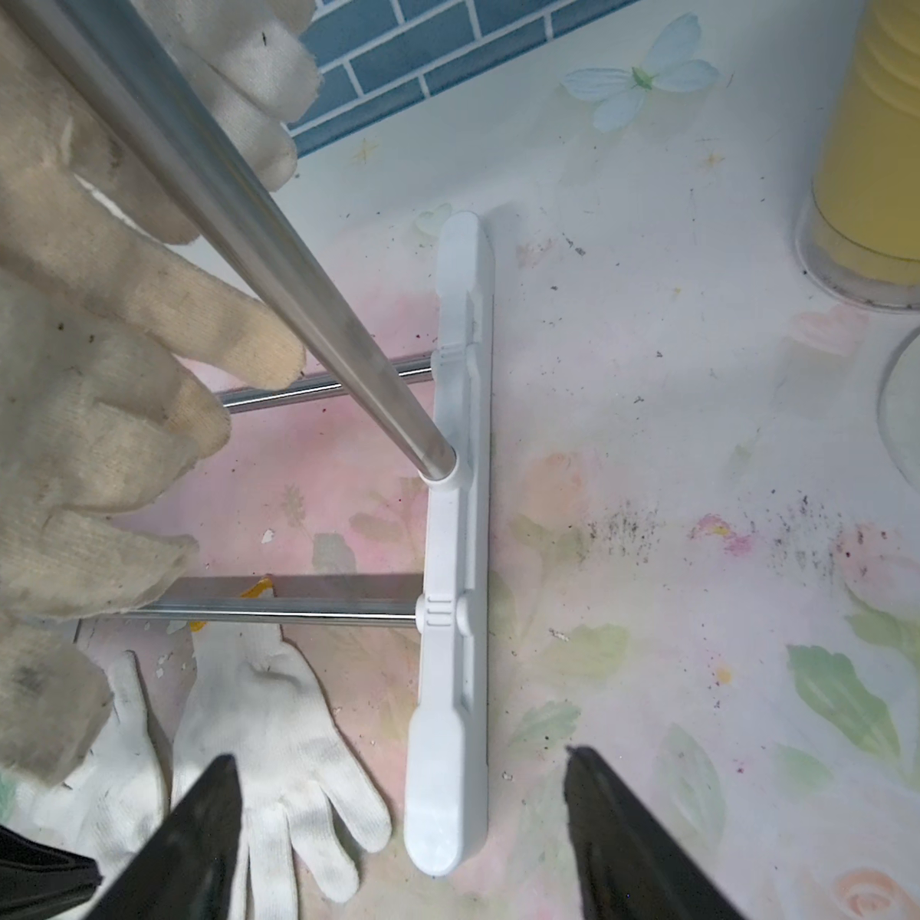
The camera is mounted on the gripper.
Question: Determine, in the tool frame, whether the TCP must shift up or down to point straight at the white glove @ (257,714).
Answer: down

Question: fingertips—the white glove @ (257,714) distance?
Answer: 285 mm

